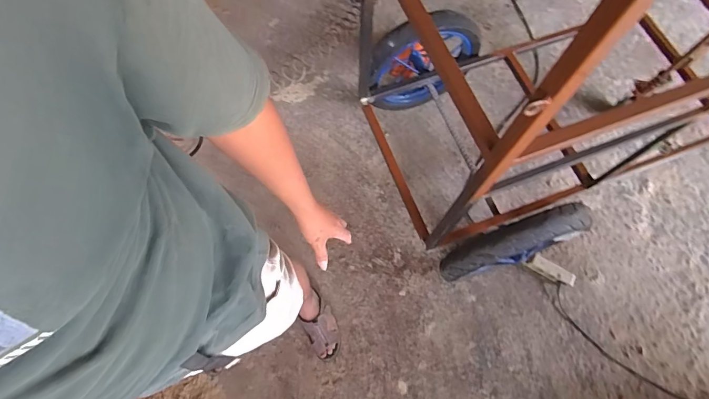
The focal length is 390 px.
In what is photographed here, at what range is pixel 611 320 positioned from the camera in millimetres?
1448

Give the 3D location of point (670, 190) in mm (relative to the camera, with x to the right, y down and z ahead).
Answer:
(1311, -38, 1628)

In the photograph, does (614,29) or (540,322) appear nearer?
(614,29)

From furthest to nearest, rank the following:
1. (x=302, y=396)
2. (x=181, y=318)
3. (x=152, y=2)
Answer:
1. (x=302, y=396)
2. (x=181, y=318)
3. (x=152, y=2)

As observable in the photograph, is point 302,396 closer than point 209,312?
No

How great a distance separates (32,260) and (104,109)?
73 mm

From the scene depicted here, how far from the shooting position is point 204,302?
0.420 meters

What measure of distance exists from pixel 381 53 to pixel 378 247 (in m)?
0.698

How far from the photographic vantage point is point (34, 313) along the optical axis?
188mm

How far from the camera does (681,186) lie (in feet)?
5.360

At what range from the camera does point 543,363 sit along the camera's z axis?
1.377 metres

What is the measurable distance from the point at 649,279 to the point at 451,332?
0.809 m

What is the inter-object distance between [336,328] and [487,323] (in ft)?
1.805

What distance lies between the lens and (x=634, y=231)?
1557 mm

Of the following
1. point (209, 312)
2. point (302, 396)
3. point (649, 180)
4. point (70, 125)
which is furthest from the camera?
point (649, 180)

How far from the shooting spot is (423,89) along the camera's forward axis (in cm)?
163.2

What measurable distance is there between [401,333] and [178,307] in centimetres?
115.7

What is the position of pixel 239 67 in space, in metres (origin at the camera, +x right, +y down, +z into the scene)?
(-0.093, -0.107, 0.317)

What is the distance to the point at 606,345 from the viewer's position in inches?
55.63

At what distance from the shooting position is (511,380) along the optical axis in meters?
1.357

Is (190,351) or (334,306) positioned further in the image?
(334,306)

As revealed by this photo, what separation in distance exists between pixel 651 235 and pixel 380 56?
128.2cm

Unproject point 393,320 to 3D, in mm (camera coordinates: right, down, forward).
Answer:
(141, 435, 1413)
